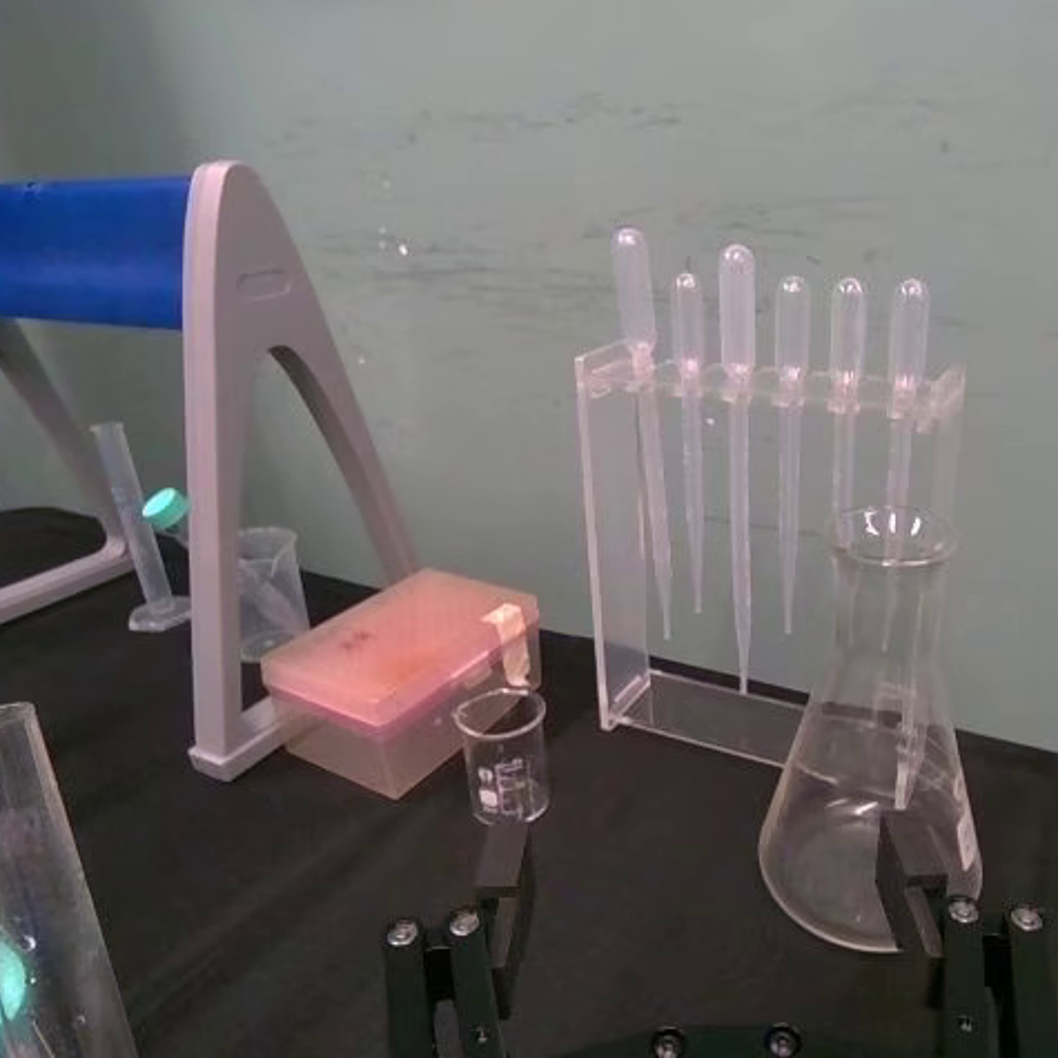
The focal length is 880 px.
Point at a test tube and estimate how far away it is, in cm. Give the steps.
Location: (163, 611)
Edges: (123, 428), (162, 629)
Apparent size = √((162 - 123)² + (629 - 428)²) = 205 px
Physical size ≈ 13.1 cm
Depth = focal length · physical size / apparent size = 880 · 13.1 / 205 = 56.2 cm
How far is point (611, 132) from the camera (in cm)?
68.3
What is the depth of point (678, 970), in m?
0.314
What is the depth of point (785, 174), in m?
0.628
